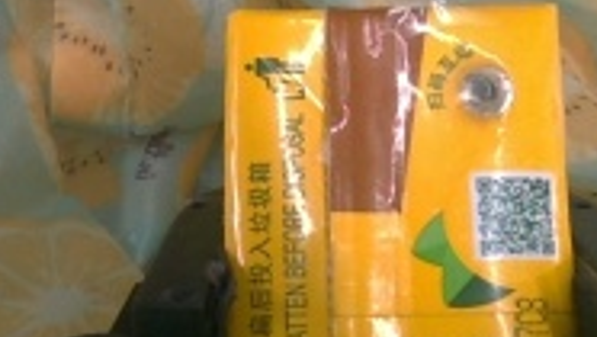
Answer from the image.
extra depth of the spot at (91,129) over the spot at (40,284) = 26 millimeters.
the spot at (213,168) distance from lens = 163 millimeters.
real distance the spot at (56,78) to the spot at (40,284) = 43 millimeters.
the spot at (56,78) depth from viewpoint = 140 millimeters.
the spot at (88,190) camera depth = 147 millimeters.
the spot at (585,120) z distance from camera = 134 millimeters.
